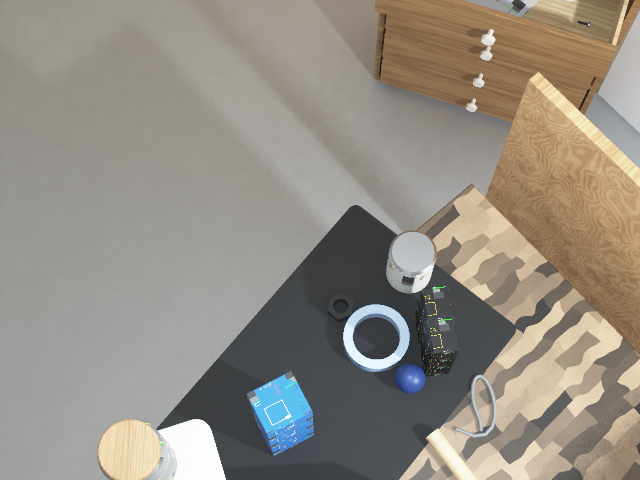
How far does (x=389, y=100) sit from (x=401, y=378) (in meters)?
1.241

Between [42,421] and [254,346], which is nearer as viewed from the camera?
[254,346]

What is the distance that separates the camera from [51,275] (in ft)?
8.915

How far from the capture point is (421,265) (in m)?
1.749

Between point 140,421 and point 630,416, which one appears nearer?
point 140,421

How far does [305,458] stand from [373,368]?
176 millimetres

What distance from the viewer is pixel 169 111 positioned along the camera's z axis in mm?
2856

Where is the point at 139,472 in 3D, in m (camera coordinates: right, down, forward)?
(-0.221, 0.285, 1.385)

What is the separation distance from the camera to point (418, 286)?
1814 millimetres

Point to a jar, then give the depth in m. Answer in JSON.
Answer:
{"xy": [135, 452], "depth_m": 1.393}

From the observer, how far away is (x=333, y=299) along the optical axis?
71.86 inches

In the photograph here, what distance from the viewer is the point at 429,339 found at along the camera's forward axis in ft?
5.508

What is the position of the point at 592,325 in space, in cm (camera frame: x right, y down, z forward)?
(44.1, 13.8, 183.1)

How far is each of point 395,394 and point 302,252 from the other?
0.976m

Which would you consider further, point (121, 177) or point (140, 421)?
point (121, 177)

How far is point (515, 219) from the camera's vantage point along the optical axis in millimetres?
2098

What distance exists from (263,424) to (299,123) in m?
1.384

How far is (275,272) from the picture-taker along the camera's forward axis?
8.915 ft
